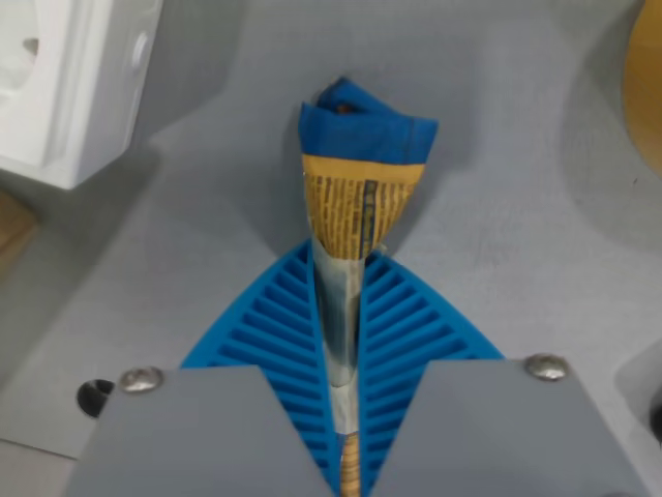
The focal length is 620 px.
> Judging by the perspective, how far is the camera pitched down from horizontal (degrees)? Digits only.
66
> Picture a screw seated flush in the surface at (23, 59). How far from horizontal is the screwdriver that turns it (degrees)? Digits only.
59
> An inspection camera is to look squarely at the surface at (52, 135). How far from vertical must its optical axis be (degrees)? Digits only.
26
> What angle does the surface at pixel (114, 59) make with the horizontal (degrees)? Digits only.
87
